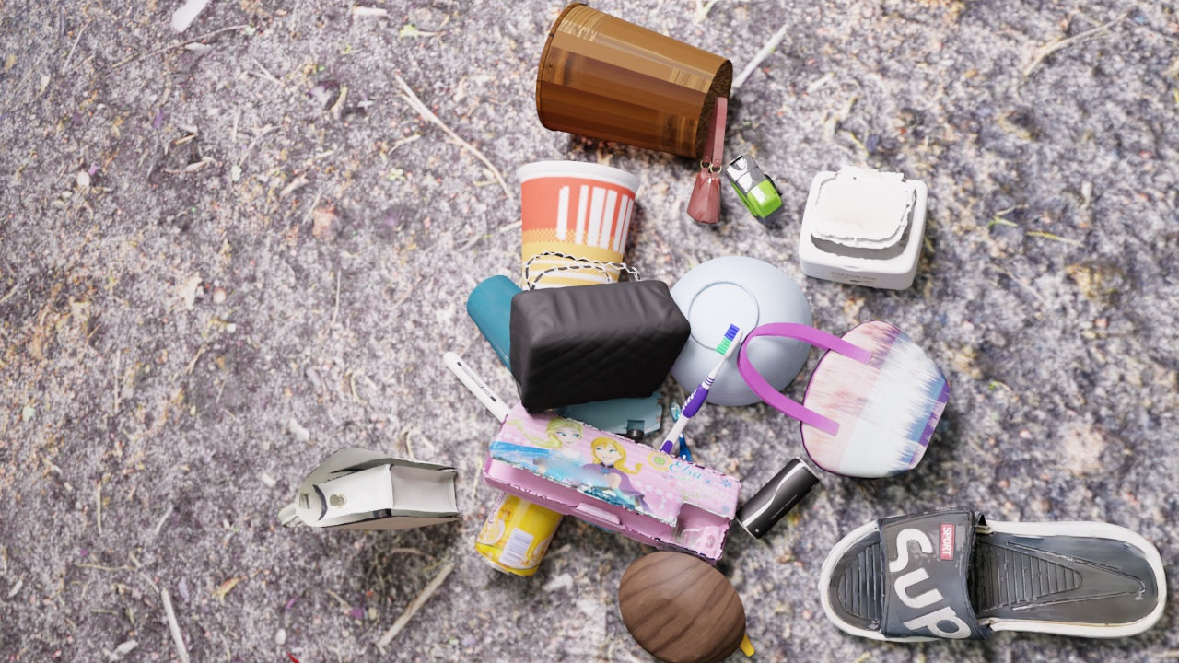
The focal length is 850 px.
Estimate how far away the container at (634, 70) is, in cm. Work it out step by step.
Endpoints: (541, 57), (712, 122)
True size ≈ 18.8 cm
Size in pixels = √((712 - 541)² + (122 - 57)²) = 183 px
Depth = focal length · true size / size in pixels = 850 · 18.8 / 183 = 87.3 cm
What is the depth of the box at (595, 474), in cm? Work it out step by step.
Endpoints: (492, 440), (730, 524)
True size ≈ 22.9 cm
Size in pixels = √((730 - 492)² + (524 - 440)²) = 252 px
Depth = focal length · true size / size in pixels = 850 · 22.9 / 252 = 77.2 cm
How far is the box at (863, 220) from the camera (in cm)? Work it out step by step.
Endpoints: (802, 217), (924, 236)
True size ≈ 11.2 cm
Size in pixels = √((924 - 802)² + (236 - 217)²) = 123 px
Depth = focal length · true size / size in pixels = 850 · 11.2 / 123 = 77.4 cm
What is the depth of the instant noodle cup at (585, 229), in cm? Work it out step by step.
Endpoints: (572, 160), (572, 285)
True size ≈ 12.7 cm
Size in pixels = 285 - 160 = 125 px
Depth = focal length · true size / size in pixels = 850 · 12.7 / 125 = 86.4 cm
